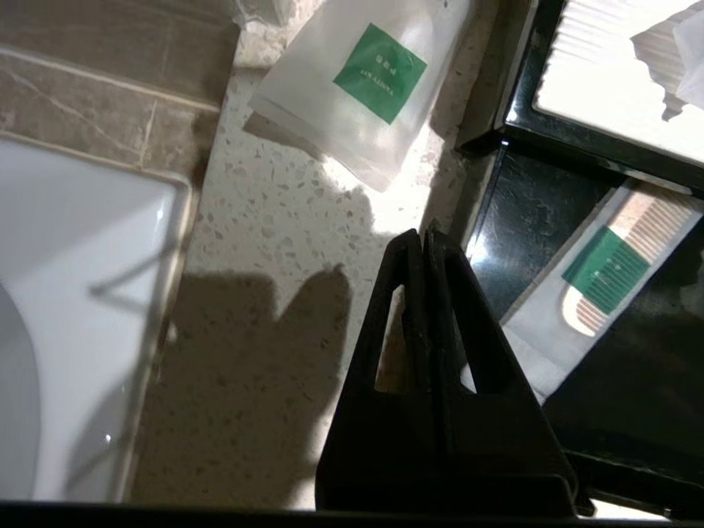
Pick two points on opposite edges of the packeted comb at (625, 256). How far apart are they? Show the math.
Physical size ≈ 2.9 cm
Edges: (597, 231), (645, 274)
Size in pixels = sqrt((645 - 597)^2 + (274 - 231)^2) = 64 px
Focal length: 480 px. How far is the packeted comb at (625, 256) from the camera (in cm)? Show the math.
Depth = focal length * physical size / size in pixels = 480 * 2.9 / 64 = 21.8 cm
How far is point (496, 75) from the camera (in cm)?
16.9
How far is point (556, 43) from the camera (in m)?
0.147
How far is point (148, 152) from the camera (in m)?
0.450
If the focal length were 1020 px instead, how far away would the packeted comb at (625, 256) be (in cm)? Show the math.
Depth = focal length * physical size / size in pixels = 1020 * 2.9 / 64 = 46.2 cm
